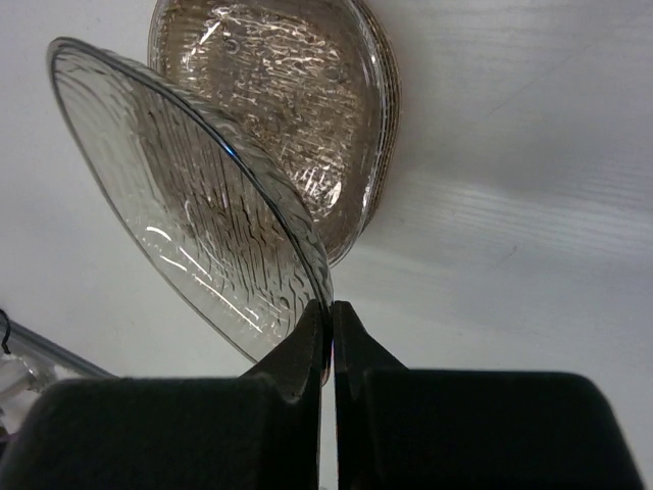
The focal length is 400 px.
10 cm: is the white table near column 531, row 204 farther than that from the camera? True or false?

True

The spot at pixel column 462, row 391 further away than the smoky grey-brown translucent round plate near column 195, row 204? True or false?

False

